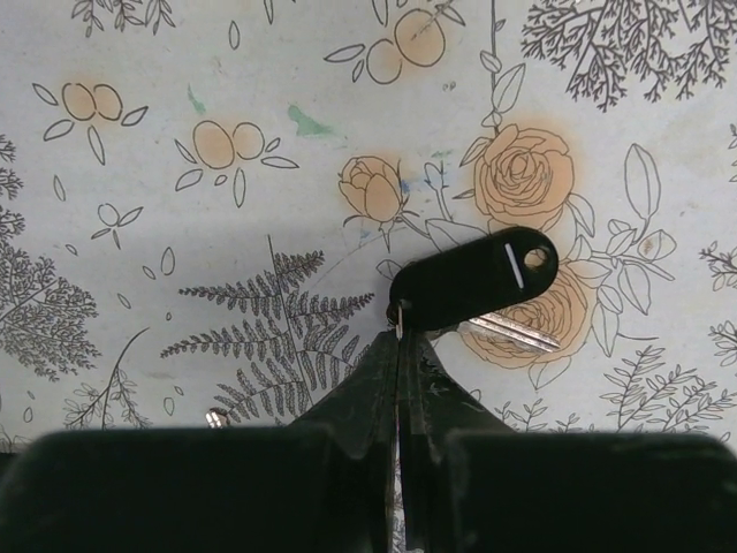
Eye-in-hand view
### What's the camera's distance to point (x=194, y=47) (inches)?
5.0 in

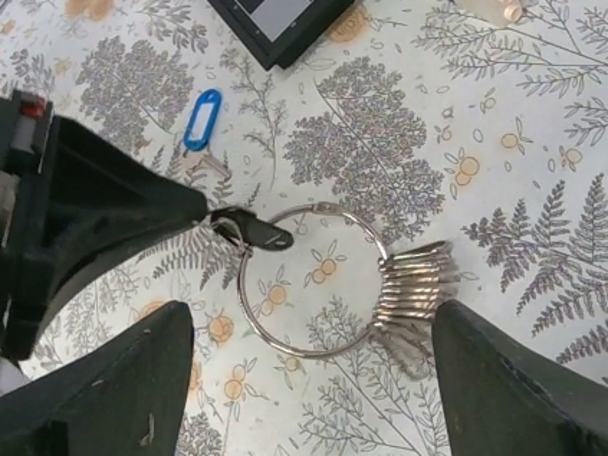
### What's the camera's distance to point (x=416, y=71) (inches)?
14.5 in

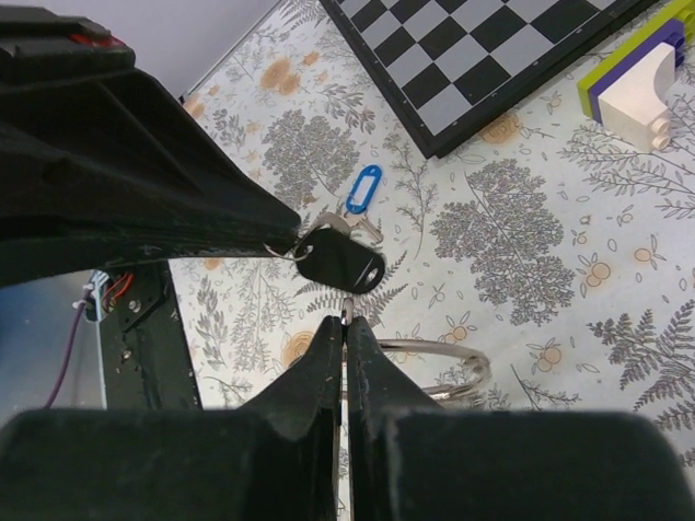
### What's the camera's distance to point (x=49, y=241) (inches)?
5.1 in

